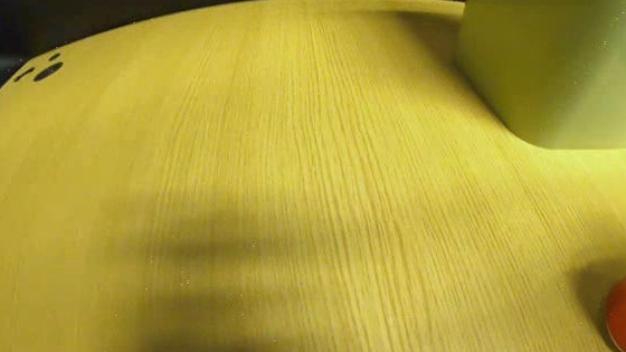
i need the depth for point column 239, row 112
I need it in centimeters. Leave out the unit.
27.2

depth from camera for point column 400, row 260
I need it in centimeters. Leave out the unit.
17.6

I want the one farther from the camera, point column 439, row 326 or point column 370, row 131.
point column 370, row 131

Determine whether point column 388, row 208 or point column 463, row 56 is closer to the camera.
point column 388, row 208

Point column 577, row 173 — depth (centimeters)? Leave out the unit.
22.3

What is the direct line distance between point column 400, row 260 and point column 577, row 173 (centimeters)? Leave out the unit.
17.4

